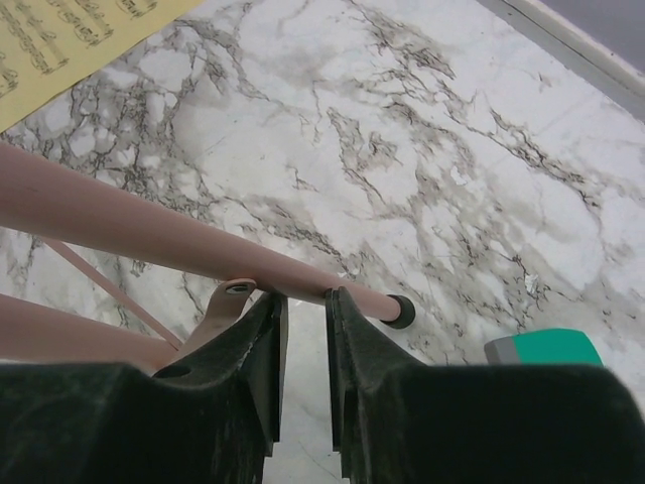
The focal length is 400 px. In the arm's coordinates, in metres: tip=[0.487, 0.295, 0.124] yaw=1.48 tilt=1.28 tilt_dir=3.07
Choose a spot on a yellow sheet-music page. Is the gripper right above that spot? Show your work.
Yellow sheet-music page: pixel (54, 40)
Spot straight below the gripper: (310, 296)
Offset right in the image ~ -0.264 m
Offset up in the image ~ 0.295 m
Image right, in the arm's axes = (cos(yaw), sin(yaw)) = (cos(1.48), sin(1.48)) = (0.091, 0.996)
Image up, in the arm's axes = (-sin(yaw), cos(yaw)) = (-0.996, 0.091)
Move = offset right * image right + offset up * image up = -0.264 * (0.091, 0.996) + 0.295 * (-0.996, 0.091) = (-0.318, -0.236) m
Goal = tip + move = (0.487, 0.295) + (-0.318, -0.236) = (0.169, 0.059) m
Length of the move = sqrt((-0.318)**2 + (-0.236)**2) = 0.396 m
Lined up (within 0.02 m)? 0.396 >= 0.02, so no
